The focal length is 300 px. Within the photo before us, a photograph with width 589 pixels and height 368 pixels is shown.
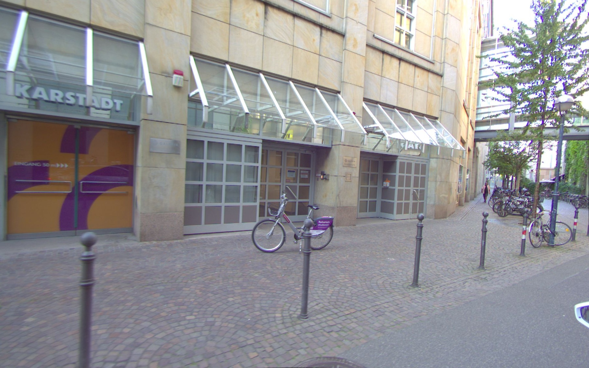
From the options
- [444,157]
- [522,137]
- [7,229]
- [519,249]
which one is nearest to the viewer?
[7,229]

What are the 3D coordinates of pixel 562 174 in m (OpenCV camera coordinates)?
(37.43, -1.57, 42.48)

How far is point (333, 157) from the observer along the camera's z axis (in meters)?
9.07

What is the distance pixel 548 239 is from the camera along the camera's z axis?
8.63 m

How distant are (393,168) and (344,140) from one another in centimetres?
305

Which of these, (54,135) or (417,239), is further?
(417,239)

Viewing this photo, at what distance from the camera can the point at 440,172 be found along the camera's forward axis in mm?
12238

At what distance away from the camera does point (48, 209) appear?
238 inches

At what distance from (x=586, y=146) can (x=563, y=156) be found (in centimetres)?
1079

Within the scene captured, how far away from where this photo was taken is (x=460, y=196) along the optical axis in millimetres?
19388

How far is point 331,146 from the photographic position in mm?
9146

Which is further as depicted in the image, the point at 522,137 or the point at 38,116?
the point at 522,137

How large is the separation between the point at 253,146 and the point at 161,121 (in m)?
2.46

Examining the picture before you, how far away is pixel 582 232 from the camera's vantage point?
10.4m

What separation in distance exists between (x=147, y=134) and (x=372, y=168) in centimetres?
838

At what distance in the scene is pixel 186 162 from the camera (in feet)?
22.9

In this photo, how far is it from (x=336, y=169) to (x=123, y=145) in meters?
5.55

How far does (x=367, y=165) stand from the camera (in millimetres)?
11456

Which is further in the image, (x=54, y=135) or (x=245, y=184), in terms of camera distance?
(x=245, y=184)

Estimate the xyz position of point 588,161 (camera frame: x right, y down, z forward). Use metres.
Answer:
(32.14, -2.60, 33.31)

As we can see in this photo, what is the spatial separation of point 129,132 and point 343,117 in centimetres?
556

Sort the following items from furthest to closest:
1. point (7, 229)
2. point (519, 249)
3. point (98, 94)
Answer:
point (519, 249), point (7, 229), point (98, 94)

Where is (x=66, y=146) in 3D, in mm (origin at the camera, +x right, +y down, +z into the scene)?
(-4679, -782, 6135)
